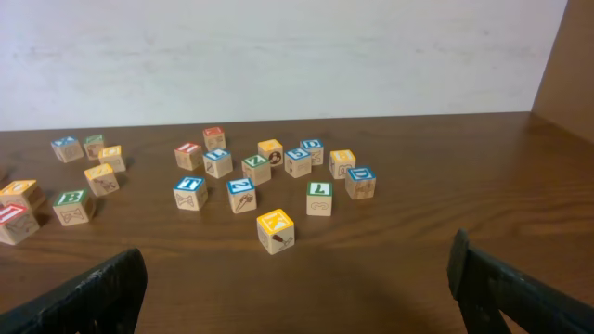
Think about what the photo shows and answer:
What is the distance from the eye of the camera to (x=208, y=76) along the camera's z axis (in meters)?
0.568

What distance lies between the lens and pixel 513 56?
59.5 centimetres

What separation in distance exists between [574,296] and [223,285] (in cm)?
31.6

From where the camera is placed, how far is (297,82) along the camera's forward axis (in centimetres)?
58.7

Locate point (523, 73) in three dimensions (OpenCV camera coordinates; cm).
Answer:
(47.3, -18.9, 61.4)

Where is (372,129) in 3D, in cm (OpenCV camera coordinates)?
(15.0, -6.9, 57.7)

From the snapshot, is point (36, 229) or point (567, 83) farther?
point (567, 83)

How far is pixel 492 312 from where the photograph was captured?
81mm

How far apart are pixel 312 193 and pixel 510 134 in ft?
1.425

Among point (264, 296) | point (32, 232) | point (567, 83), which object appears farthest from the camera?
point (567, 83)

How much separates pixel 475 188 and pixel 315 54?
1.161ft

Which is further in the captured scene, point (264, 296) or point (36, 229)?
point (36, 229)

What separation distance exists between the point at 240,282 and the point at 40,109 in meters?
0.570

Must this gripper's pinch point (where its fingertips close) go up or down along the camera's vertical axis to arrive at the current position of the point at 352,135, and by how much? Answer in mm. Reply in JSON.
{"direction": "up", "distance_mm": 89}

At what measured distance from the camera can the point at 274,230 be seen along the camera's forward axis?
0.300 meters

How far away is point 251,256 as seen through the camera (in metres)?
0.311

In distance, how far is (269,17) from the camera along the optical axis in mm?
526

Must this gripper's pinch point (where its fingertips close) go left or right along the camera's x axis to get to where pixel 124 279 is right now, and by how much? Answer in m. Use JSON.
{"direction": "left", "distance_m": 0.045}

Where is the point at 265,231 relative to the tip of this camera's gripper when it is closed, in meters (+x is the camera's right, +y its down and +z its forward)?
(-0.028, 0.031, 0.209)

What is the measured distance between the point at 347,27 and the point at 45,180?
1.800ft

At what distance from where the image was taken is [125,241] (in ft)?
1.087

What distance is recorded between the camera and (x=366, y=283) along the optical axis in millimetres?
281

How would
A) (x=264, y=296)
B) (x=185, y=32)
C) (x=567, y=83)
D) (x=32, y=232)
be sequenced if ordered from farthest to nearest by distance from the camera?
(x=567, y=83)
(x=185, y=32)
(x=32, y=232)
(x=264, y=296)

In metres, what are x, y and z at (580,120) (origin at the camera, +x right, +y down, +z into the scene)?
(0.522, -0.083, 0.544)

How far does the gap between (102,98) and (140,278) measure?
60.4 centimetres

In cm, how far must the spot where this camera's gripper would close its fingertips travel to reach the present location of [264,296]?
19.7

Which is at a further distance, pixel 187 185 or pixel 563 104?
pixel 563 104
